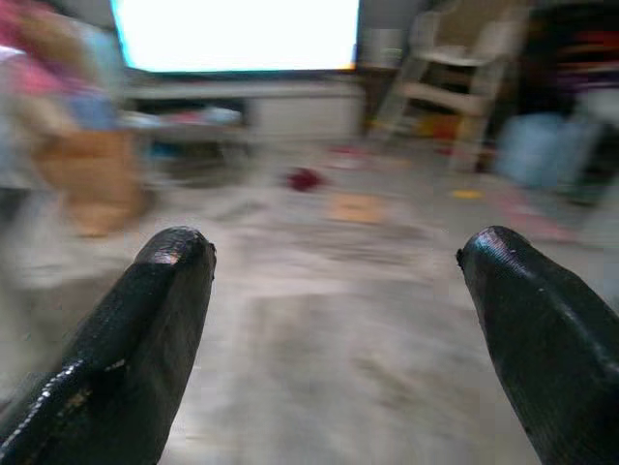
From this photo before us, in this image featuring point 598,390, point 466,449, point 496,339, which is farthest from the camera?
point 466,449

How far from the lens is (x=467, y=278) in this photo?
0.098m

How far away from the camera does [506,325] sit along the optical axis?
0.263 ft

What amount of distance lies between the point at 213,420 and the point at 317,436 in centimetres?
24.3

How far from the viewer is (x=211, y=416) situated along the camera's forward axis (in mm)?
914

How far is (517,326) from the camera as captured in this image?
7.7cm

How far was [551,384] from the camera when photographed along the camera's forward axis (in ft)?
0.221

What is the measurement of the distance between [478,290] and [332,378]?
0.968 m

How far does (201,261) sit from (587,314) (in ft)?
0.248

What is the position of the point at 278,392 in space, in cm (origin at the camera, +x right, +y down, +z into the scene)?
(-7.6, 40.0, 95.7)

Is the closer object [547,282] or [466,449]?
[547,282]

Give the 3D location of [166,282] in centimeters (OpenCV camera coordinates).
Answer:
(-2.6, 1.0, 7.2)

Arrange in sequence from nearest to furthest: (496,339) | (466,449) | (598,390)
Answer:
(598,390)
(496,339)
(466,449)

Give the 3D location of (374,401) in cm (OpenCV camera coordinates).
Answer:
(15.8, 41.6, 94.4)

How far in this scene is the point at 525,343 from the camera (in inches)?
2.92

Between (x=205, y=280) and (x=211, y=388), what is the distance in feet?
3.191

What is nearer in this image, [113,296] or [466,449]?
[113,296]

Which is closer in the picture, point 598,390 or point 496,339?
point 598,390

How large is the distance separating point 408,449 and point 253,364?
1.364 feet

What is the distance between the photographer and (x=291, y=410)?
924mm

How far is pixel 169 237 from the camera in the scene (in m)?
0.089

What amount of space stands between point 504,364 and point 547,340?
0.55 inches

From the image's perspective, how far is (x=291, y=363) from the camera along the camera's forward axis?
1020 mm
